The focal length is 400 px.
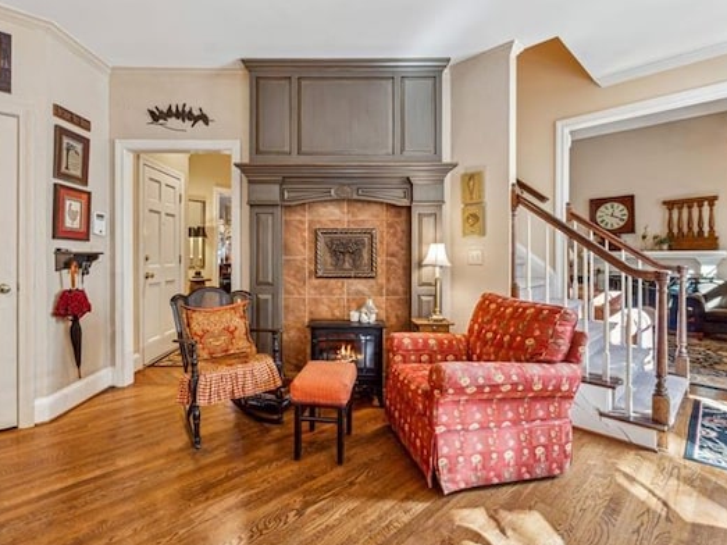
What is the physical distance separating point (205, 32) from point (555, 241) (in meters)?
3.70

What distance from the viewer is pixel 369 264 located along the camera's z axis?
359cm

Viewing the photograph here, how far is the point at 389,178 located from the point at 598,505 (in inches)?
102

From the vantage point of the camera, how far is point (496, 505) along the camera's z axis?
6.25 feet

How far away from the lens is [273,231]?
3459 millimetres

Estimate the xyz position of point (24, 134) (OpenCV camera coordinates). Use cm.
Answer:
(-233, -95, 263)

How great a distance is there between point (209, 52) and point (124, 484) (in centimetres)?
316

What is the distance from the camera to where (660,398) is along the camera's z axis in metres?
2.49

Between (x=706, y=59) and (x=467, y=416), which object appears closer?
(x=467, y=416)

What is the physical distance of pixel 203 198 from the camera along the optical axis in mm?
5531

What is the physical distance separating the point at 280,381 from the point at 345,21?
102 inches

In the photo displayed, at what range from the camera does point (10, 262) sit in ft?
8.53

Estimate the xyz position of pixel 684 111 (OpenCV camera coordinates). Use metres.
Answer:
(4.03, -2.02, 5.21)

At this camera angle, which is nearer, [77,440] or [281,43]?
[77,440]

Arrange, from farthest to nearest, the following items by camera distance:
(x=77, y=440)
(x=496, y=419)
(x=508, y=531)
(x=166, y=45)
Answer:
1. (x=166, y=45)
2. (x=77, y=440)
3. (x=496, y=419)
4. (x=508, y=531)

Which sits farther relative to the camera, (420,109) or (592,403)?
(420,109)

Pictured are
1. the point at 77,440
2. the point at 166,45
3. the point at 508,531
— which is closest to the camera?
the point at 508,531

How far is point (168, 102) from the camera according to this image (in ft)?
11.4

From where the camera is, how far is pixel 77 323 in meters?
2.96

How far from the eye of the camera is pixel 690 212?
253 inches

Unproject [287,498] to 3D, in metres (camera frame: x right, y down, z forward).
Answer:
(-0.37, 1.09, 1.91)

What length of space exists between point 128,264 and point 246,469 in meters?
2.27

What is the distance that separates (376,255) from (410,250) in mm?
310
